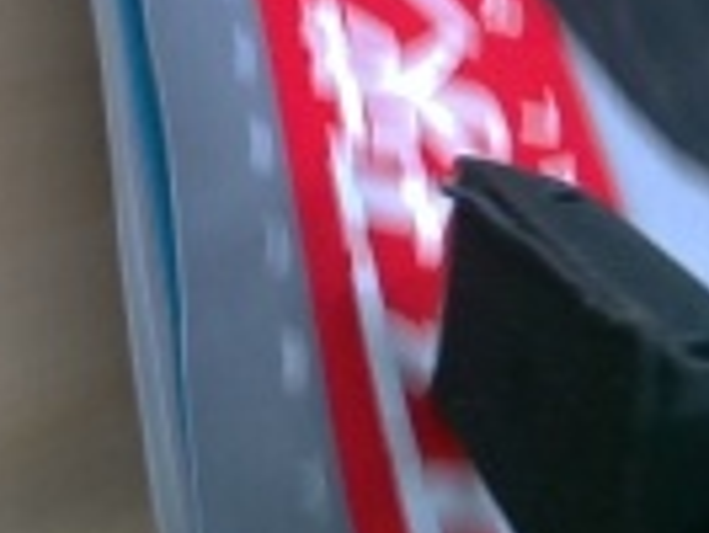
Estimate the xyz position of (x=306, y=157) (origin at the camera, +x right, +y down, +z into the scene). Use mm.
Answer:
(-5, -11, 118)

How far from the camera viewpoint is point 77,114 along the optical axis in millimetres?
184

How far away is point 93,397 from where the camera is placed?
164mm

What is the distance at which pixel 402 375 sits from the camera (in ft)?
0.361

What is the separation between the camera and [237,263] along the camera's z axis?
0.105 meters

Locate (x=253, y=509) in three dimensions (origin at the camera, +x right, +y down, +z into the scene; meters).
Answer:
(-0.008, 0.019, 0.095)

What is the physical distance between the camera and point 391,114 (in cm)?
13.1

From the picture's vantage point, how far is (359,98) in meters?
0.128

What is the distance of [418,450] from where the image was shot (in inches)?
4.13

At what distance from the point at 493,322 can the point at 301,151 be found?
3.2 cm

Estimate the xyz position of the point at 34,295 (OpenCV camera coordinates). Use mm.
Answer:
(-47, 5, 166)

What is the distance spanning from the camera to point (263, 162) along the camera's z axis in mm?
114

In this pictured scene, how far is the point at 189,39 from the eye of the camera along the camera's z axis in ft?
0.384
